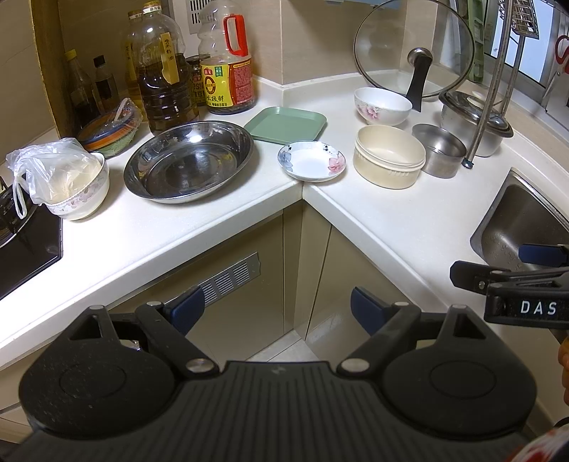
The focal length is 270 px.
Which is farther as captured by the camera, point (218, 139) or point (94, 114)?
point (94, 114)

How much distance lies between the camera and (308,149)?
0.412 meters

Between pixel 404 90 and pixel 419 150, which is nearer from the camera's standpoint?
pixel 419 150

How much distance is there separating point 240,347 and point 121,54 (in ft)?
2.835

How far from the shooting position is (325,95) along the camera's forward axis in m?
0.566

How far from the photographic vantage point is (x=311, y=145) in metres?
0.412

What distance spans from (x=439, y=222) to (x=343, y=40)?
47.4cm

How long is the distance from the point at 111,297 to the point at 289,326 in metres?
0.671

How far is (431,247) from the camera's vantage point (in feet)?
0.997

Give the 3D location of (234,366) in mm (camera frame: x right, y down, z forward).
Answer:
(-11, 34, 60)

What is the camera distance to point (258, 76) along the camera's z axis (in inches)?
21.77

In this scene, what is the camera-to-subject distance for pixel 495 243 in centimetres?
52.6

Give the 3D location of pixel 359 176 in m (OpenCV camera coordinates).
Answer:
(0.125, -0.083, 0.389)

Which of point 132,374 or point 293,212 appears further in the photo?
point 293,212

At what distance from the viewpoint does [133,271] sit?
11.46 inches

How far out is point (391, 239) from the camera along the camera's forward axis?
312 mm

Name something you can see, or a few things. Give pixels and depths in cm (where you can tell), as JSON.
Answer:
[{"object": "hob", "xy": [25, 245]}, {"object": "bagged bowl", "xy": [68, 183], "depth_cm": 29.1}, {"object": "small flowered saucer", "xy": [312, 165], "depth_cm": 39.8}, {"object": "small steel bowl", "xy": [439, 149]}, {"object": "green square plate", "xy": [285, 124], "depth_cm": 49.2}, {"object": "wide steel dish", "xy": [189, 162], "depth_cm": 39.7}]

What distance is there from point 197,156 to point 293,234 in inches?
8.78
